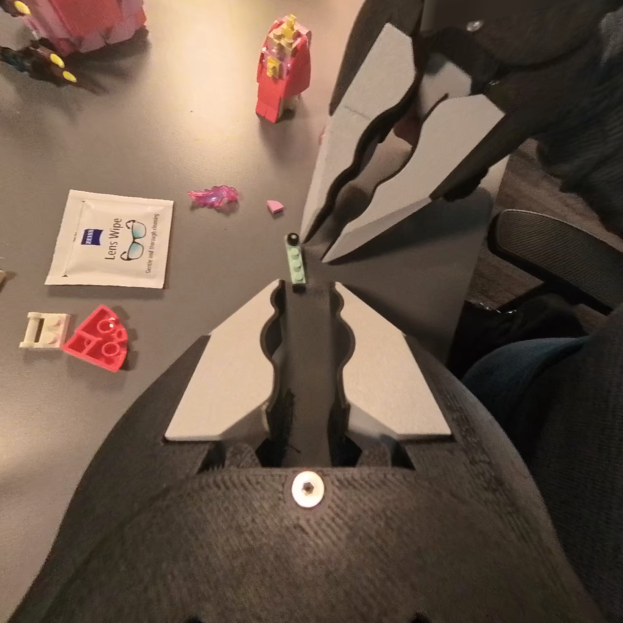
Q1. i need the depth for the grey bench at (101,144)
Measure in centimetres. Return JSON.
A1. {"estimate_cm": 15.2}

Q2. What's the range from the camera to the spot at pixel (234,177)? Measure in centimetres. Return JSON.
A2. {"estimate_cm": 16.7}

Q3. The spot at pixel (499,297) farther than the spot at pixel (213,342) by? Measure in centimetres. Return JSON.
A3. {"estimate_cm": 97.4}

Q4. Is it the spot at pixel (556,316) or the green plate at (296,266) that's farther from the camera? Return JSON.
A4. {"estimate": "spot at pixel (556,316)"}

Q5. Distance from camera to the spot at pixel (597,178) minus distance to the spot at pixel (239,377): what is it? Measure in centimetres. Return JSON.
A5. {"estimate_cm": 10.9}

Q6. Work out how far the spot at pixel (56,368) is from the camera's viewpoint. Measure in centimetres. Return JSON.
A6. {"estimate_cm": 11.9}

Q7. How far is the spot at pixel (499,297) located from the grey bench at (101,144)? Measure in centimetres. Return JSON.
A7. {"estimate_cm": 127.5}

